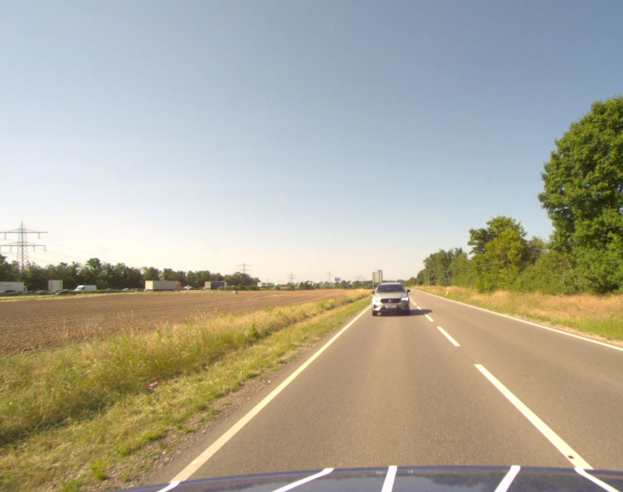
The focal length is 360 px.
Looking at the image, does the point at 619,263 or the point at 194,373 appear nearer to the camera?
the point at 194,373

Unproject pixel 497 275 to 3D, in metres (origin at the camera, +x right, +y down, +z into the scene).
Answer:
(15.68, 2.37, 27.92)

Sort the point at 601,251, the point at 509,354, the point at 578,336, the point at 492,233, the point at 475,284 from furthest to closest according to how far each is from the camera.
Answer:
1. the point at 475,284
2. the point at 492,233
3. the point at 601,251
4. the point at 578,336
5. the point at 509,354

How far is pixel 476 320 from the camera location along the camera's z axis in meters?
13.7

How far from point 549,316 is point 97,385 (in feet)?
47.3

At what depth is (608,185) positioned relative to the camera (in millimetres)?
12187

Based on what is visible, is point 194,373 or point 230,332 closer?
point 194,373

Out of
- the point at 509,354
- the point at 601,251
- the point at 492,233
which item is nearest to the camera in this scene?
the point at 509,354

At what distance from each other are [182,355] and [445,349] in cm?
601

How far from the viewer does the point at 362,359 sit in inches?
310

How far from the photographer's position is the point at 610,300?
12352mm

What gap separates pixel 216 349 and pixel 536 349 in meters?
7.85

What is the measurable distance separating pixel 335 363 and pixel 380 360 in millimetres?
974

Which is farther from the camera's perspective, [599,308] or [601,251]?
[601,251]

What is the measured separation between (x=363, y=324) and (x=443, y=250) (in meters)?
52.3

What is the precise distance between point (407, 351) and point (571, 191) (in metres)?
10.7

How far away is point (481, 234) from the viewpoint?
33.3 m

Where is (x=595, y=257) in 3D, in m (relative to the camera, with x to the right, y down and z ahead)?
(11.78, 0.37, 12.96)

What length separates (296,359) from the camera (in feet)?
27.4

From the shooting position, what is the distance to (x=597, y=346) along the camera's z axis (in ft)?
23.9

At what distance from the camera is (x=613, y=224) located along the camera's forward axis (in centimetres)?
1184

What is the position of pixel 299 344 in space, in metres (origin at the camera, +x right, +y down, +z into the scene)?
(-0.26, 2.83, 10.46)

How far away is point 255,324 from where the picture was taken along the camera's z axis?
1366 cm
